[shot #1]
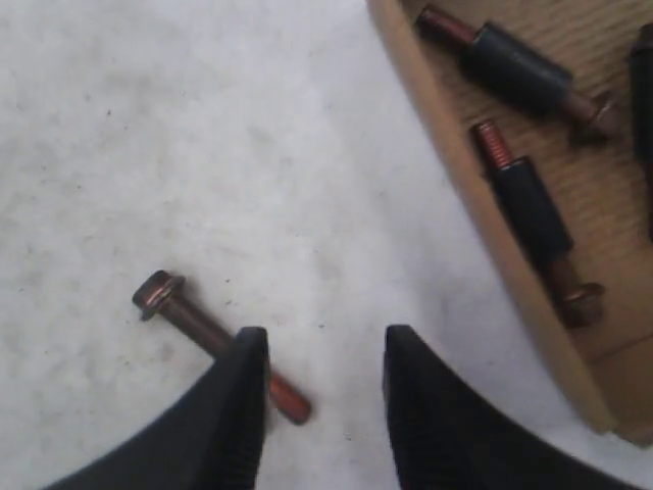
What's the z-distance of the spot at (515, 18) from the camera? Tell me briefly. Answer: Maybe 18.0 cm.
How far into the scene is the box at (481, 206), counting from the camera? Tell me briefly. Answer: Around 14.5 cm.
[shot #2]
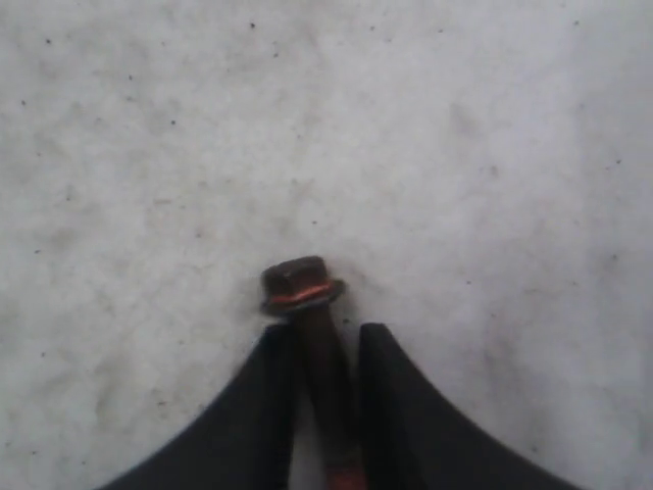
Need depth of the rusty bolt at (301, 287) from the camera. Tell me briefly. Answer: I'd estimate 10.9 cm.
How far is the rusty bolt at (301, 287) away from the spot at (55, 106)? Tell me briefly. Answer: I get 7.6 cm.
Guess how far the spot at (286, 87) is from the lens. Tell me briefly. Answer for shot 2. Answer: I'd estimate 12.2 cm.
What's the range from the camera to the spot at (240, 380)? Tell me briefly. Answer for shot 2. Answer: It's roughly 8.9 cm from the lens.
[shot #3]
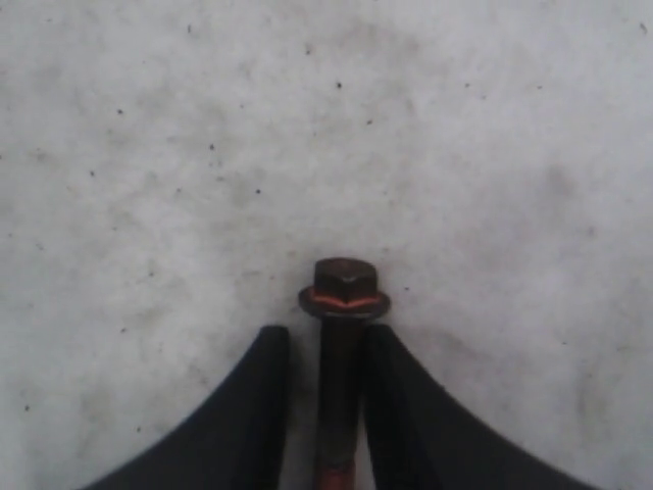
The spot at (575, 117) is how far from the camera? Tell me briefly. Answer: It's roughly 11.6 cm from the lens.
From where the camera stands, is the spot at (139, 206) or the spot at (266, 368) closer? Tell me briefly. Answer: The closer one is the spot at (266, 368).
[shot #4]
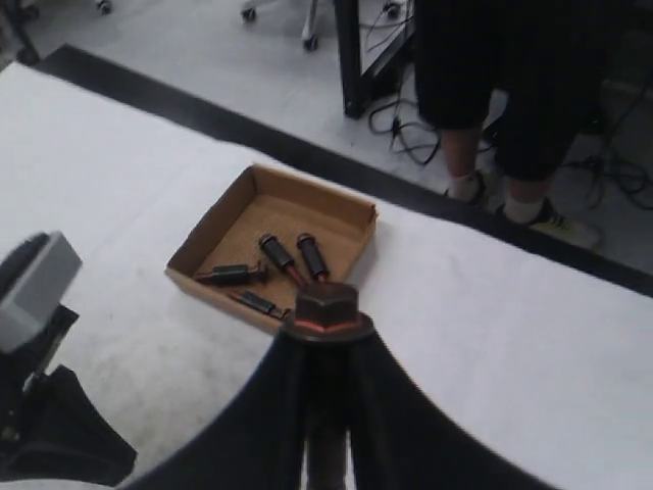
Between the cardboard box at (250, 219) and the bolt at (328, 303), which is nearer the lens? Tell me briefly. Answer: The bolt sits closer.
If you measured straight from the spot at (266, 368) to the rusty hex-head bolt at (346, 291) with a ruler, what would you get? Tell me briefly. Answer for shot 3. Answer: Roughly 2.2 cm in a straight line.
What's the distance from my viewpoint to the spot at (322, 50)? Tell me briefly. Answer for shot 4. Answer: Roughly 193.2 cm from the viewpoint.
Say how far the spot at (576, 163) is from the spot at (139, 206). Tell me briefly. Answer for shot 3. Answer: That's roughly 10.2 cm.
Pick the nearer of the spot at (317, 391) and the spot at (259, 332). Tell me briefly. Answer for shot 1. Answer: It looks like the spot at (259, 332) is nearer.
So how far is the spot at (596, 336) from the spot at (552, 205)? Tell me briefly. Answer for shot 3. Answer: About 3.5 cm.
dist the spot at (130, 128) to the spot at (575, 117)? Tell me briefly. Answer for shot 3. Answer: Estimated: 10.1 cm.
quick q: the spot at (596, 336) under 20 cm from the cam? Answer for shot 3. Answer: yes
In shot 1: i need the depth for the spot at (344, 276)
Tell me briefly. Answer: Roughly 18.4 cm from the viewpoint.
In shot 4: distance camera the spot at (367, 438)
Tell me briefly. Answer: Roughly 8.6 cm from the viewpoint.
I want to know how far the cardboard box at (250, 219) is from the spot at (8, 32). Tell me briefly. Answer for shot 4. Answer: Close to 219.5 cm.
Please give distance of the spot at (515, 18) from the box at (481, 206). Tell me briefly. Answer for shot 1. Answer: approx 8.0 cm
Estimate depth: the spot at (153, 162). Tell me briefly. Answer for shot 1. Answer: 18.7 cm.
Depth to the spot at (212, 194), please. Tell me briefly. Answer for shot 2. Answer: Looks like 12.3 cm.
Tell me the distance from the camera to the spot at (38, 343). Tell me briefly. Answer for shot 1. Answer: About 19.1 cm.
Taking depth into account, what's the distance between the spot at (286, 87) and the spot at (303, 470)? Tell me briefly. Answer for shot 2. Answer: Best guess: 9.2 cm.
